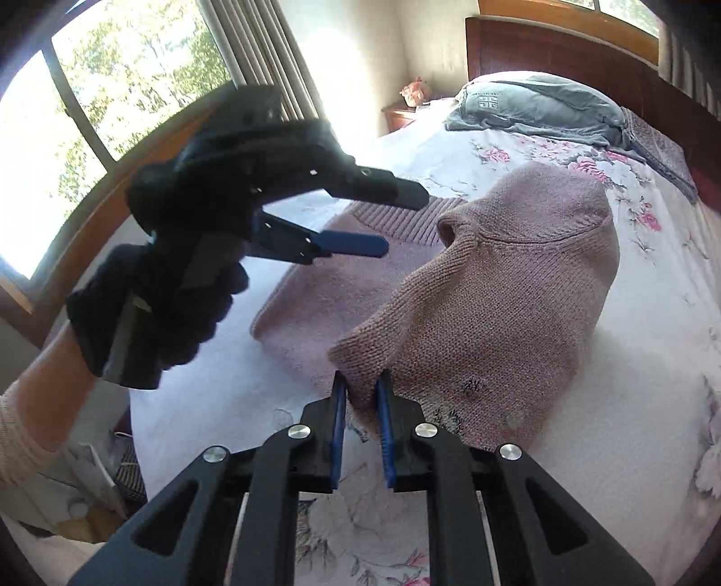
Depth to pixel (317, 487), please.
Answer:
Depth: 7 centimeters.
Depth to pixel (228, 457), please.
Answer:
Depth: 6 centimeters.
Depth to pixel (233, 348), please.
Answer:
Depth: 30 centimeters.
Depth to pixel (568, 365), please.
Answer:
Depth: 13 centimeters.
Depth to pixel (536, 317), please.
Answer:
Depth: 14 centimeters.
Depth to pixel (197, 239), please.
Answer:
Depth: 13 centimeters.
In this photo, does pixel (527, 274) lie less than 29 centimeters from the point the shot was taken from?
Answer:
Yes
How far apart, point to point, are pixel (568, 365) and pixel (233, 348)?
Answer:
Looks like 33 centimeters.
